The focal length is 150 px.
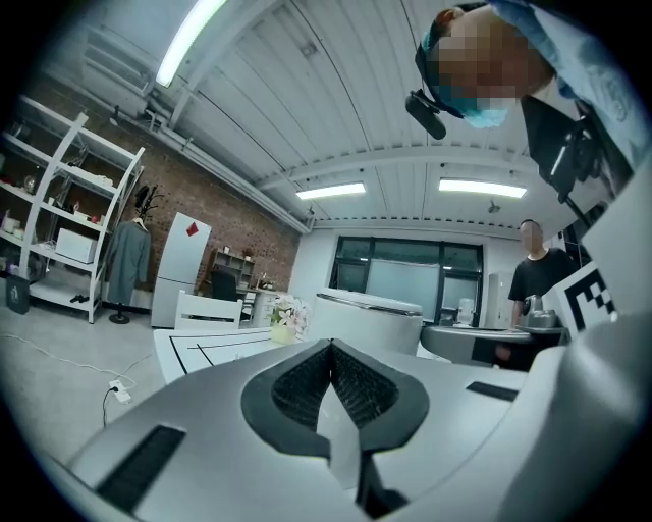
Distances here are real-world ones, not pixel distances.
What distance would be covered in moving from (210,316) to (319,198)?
9.885ft

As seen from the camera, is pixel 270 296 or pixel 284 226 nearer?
pixel 270 296

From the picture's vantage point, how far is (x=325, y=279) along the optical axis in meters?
3.803

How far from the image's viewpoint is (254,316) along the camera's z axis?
2.821m

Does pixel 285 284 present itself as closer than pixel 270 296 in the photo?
No

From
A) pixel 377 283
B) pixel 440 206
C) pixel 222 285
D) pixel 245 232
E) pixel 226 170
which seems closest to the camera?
pixel 222 285

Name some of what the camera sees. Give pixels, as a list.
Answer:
- kettle [540, 318]

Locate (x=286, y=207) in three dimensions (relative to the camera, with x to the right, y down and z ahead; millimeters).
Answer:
(-1103, -1488, 3845)

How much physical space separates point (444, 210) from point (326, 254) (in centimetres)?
284.3

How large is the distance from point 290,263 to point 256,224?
1.469 m

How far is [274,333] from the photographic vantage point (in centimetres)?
56.5

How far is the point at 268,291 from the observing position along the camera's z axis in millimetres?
3206

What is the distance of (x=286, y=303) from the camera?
1.996 ft

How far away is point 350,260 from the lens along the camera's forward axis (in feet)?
12.912

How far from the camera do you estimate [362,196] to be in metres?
2.782

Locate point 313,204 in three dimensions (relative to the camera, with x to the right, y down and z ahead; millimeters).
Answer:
(-363, -1404, 3482)

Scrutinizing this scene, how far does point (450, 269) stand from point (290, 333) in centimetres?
359.9

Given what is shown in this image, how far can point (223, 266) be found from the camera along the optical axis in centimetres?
250.4
